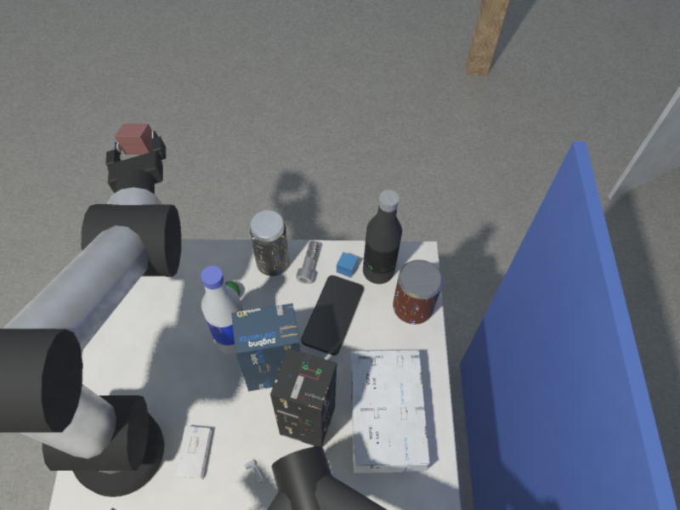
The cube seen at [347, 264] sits 1.2m from the camera.
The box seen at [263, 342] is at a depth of 0.9m.
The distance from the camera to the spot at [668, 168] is 2.1m.
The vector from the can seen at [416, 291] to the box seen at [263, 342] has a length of 0.3m.
